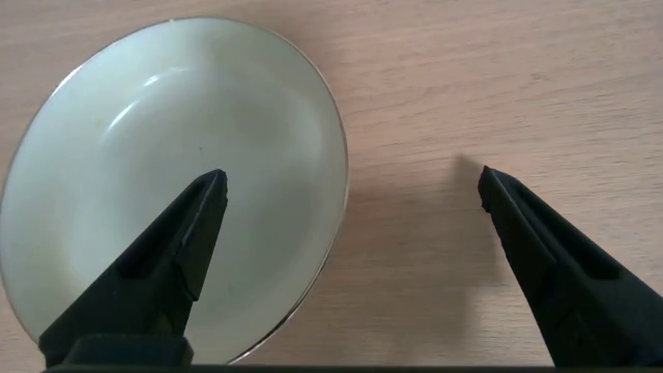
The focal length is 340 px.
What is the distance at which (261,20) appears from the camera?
18.1 centimetres

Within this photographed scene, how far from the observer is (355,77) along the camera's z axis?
160 mm

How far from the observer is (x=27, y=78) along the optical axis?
0.201m

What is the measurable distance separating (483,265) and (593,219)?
4.4 cm

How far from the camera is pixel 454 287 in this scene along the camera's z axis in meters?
0.127

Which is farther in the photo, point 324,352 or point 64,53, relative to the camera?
point 64,53

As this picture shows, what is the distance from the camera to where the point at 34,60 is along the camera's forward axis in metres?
0.205

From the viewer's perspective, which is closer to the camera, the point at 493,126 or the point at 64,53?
the point at 493,126

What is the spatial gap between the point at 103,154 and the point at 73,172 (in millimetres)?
15

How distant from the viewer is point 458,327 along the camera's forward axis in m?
0.123

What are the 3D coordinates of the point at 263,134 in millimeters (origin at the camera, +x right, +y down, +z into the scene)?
(-32, -24, 161)

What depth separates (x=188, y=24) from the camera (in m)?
0.157

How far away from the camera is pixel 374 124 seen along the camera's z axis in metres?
0.152

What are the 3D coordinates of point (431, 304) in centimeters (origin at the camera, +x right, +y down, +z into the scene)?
(3.8, 4.5, 12.7)

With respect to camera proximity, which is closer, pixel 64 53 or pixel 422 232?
pixel 422 232

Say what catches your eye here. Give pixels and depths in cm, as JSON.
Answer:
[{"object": "small shallow cream dish", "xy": [155, 187], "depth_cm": 16.6}]

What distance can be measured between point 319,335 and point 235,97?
11.4cm

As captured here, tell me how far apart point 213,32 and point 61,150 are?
0.094 metres
